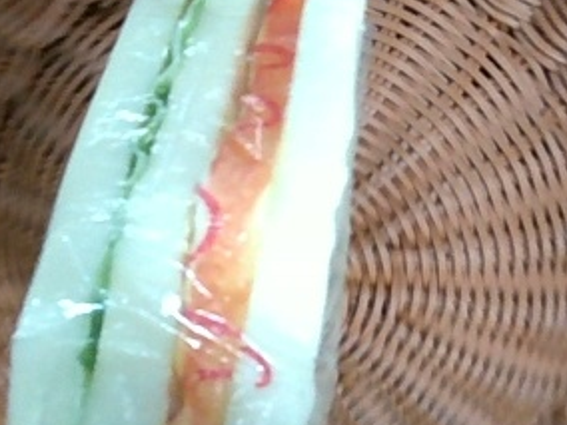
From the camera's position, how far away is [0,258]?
28.0 cm

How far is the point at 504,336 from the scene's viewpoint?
266mm

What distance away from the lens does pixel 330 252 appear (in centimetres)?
12.5

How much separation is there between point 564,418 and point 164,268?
197 mm

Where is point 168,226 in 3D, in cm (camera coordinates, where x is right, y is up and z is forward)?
(-1.9, -0.2, 12.6)

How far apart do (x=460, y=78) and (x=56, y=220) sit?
159 mm

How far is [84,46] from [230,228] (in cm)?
15.7

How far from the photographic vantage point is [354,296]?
0.27m

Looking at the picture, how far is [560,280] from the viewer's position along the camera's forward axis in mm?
261

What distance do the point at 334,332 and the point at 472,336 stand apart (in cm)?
15.0

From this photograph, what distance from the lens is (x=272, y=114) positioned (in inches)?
5.38

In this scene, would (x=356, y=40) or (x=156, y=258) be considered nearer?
(x=156, y=258)

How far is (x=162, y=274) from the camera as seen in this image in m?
0.12

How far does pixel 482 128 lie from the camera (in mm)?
252

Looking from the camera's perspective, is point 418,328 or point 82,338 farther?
point 418,328

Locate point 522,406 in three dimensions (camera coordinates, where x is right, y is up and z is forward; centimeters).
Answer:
(8.4, -6.8, 27.4)

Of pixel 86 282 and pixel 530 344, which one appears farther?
pixel 530 344

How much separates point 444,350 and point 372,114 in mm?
85

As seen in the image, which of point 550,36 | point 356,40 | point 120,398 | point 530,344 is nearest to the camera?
point 120,398

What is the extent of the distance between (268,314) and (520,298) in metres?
0.16

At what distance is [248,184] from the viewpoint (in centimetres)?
13.0

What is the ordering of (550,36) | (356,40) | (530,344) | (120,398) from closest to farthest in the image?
(120,398)
(356,40)
(550,36)
(530,344)

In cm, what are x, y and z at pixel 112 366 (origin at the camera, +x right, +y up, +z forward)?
(-2.6, -2.3, 11.7)
